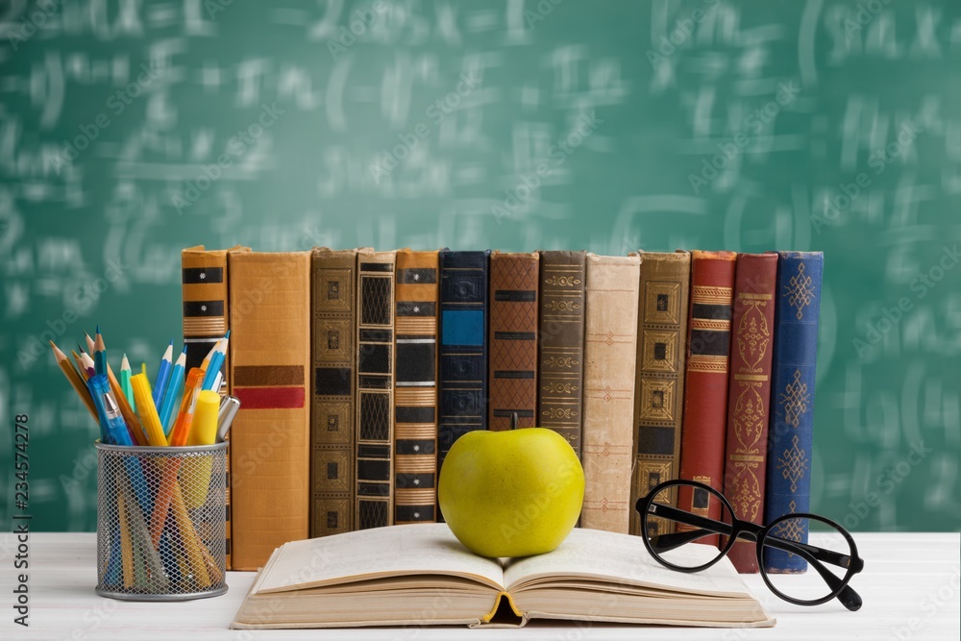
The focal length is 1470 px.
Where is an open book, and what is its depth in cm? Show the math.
Location: (485, 584)
Opposite edges: (255, 580), (747, 588)
Span in the image = sqrt((747 - 255)**2 + (588 - 580)**2) = 492 px
Actual span ~ 28.7 cm
Depth = focal length * actual span / span in the image = 1470 * 28.7 / 492 = 85.8 cm
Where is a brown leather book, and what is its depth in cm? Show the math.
Location: (207, 329)
Opposite edges: (201, 245), (230, 568)
Span in the image = sqrt((230 - 201)**2 + (568 - 245)**2) = 324 px
Actual span ~ 21.2 cm
Depth = focal length * actual span / span in the image = 1470 * 21.2 / 324 = 96.2 cm
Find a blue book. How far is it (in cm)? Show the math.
Location: (793, 402)
Opposite edges: (784, 572), (801, 252)
Span in the image = sqrt((801 - 784)**2 + (572 - 252)**2) = 320 px
Actual span ~ 21.2 cm
Depth = focal length * actual span / span in the image = 1470 * 21.2 / 320 = 97.4 cm
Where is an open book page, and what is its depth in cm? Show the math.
Location: (374, 557)
Opposite edges: (264, 567), (495, 561)
Span in the image = sqrt((495 - 264)**2 + (567 - 561)**2) = 231 px
Actual span ~ 13.9 cm
Depth = focal length * actual span / span in the image = 1470 * 13.9 / 231 = 88.5 cm
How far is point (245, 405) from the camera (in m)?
0.97
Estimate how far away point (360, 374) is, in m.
0.98
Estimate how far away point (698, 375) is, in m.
0.98
